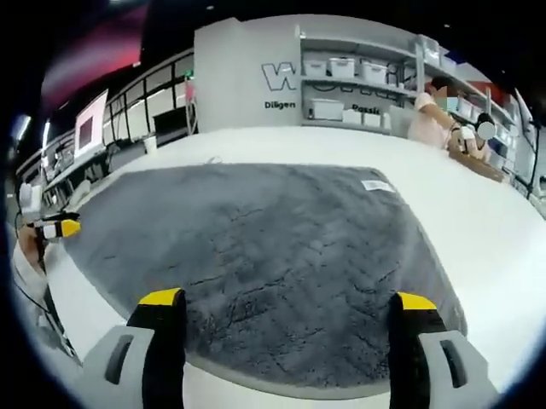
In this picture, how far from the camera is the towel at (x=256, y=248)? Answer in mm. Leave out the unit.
161

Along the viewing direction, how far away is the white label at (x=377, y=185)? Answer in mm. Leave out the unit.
270

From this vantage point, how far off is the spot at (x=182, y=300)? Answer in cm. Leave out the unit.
9.4

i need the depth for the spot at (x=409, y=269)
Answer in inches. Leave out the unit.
4.9

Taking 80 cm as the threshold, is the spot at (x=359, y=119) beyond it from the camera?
yes

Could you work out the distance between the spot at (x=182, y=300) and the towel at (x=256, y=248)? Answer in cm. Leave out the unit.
8.2

